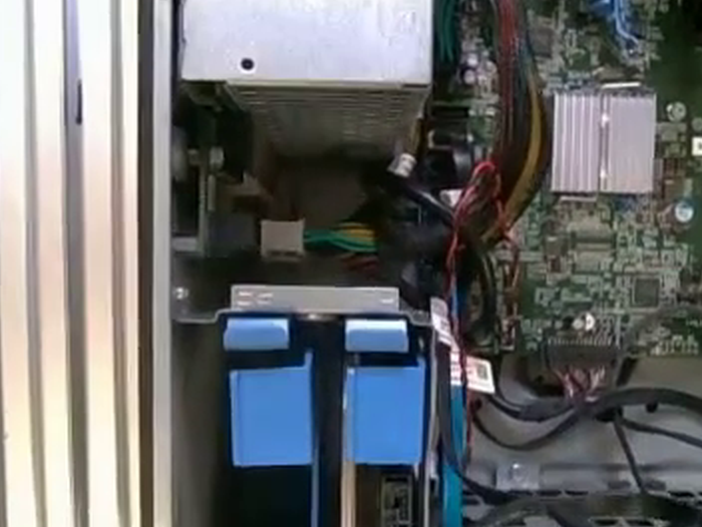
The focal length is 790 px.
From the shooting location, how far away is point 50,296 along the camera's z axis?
36.6 centimetres

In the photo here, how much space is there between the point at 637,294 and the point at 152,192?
0.760 ft

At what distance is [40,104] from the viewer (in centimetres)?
36.7

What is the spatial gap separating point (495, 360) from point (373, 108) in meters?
0.161

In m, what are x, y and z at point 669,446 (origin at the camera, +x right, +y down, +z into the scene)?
(0.148, 0.085, 0.358)

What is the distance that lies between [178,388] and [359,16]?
0.104 metres

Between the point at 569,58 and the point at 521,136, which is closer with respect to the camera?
the point at 521,136

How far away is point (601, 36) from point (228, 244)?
20.8 centimetres

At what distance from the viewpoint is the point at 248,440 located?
0.208m

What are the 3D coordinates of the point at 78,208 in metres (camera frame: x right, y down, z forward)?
(-0.125, -0.025, 0.367)

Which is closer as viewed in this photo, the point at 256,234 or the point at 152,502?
the point at 152,502

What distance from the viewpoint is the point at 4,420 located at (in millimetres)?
364

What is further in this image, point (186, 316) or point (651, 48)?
point (651, 48)

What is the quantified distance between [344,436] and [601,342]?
0.169 m

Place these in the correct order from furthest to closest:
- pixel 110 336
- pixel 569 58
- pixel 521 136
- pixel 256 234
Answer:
1. pixel 110 336
2. pixel 569 58
3. pixel 521 136
4. pixel 256 234

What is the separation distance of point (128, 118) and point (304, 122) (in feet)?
0.474

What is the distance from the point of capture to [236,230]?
0.223 metres

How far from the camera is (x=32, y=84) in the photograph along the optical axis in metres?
0.367

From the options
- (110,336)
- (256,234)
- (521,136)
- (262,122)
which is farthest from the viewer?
(110,336)

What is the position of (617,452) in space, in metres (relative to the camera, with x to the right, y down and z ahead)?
(0.123, 0.087, 0.357)

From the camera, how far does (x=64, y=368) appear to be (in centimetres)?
36.6

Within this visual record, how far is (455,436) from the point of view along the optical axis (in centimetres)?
27.6

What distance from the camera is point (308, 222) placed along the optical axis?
0.343 meters
